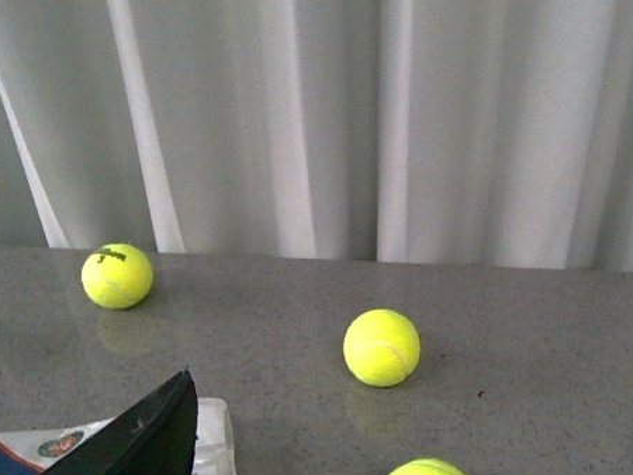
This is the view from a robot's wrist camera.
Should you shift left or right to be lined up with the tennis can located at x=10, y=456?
left
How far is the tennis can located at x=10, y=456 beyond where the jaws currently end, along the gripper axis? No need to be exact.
17 centimetres
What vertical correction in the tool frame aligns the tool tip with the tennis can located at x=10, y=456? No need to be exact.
21 centimetres down
